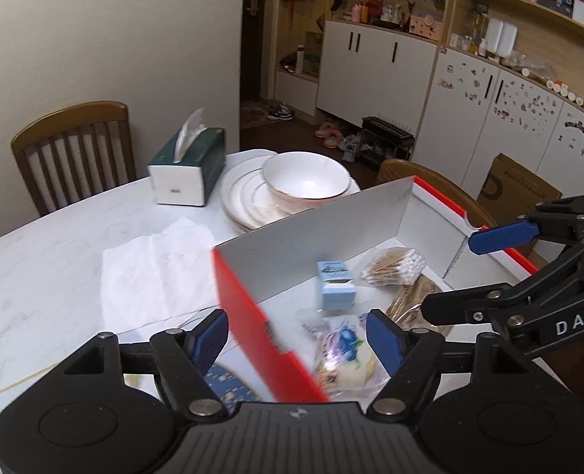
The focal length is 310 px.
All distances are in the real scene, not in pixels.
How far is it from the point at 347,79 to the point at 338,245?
216.8 cm

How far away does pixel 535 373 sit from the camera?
59 millimetres

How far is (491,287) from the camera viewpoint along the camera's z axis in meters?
0.12

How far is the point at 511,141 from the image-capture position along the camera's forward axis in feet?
4.49

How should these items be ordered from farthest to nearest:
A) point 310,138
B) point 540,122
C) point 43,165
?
point 310,138, point 540,122, point 43,165

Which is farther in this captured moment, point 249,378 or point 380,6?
point 380,6

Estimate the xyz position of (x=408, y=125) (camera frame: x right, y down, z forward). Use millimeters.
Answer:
(777, -752, 1904)

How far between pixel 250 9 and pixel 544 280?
3128 millimetres

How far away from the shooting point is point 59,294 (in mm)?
321

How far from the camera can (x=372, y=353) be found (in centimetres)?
26.5

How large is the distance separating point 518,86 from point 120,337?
1911 mm

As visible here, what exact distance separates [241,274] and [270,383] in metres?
0.11

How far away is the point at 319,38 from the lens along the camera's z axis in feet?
7.34

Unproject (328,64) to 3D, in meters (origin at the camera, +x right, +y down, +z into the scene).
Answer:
(0.287, -1.381, 2.220)

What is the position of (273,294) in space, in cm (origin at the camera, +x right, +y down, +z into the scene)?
(-2.1, 6.5, 35.2)

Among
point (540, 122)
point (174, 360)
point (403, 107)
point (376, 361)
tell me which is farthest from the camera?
point (403, 107)

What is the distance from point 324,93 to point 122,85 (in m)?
1.85

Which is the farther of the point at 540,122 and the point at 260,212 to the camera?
the point at 540,122

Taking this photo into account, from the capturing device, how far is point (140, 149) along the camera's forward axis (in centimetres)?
108.0

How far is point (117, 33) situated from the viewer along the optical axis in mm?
755

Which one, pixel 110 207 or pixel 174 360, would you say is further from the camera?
pixel 110 207

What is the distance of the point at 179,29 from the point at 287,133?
1.67 metres

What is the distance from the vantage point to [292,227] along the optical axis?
1.000 ft
